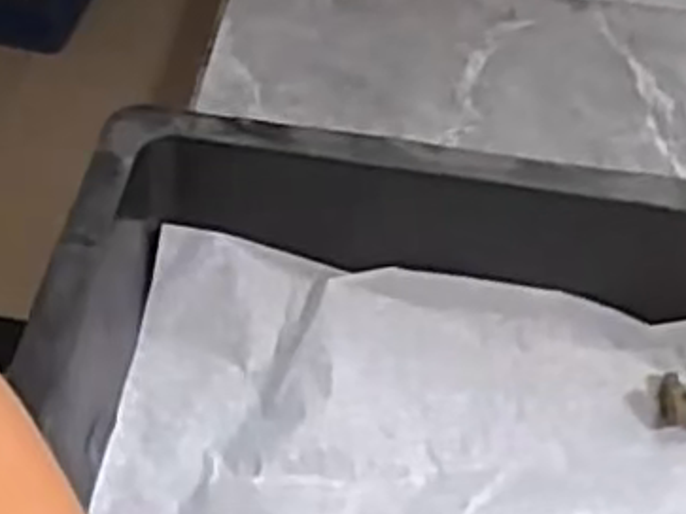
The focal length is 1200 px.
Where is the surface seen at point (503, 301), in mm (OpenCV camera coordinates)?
(63, 18, 485)

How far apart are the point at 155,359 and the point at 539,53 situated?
29.1cm

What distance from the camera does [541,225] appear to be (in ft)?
1.487

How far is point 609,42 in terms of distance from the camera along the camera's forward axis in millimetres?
665

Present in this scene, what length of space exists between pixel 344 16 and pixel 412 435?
293 millimetres

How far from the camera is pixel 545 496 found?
446 millimetres

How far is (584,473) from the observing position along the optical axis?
1.493ft

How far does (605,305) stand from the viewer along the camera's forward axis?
1.555ft

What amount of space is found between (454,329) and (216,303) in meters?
0.096

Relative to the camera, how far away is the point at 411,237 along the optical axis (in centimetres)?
46.6

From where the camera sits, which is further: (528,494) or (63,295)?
(528,494)

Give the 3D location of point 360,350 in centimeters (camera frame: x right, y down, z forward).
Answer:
(0.7, 3.7, 47.5)

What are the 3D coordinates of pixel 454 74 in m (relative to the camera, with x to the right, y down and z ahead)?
(0.057, -0.094, 0.633)

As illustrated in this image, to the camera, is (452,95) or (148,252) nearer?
(148,252)

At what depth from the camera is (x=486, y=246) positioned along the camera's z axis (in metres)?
0.463

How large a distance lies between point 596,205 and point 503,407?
0.087m

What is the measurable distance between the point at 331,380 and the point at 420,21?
10.97 inches

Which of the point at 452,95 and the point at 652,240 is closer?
the point at 652,240

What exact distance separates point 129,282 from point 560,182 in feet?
0.563

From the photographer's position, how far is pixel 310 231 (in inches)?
18.66

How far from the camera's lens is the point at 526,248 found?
46.2 cm

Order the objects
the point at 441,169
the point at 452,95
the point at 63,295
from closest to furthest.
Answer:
the point at 63,295 < the point at 441,169 < the point at 452,95

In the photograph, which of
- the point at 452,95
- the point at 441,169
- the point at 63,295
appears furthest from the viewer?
the point at 452,95
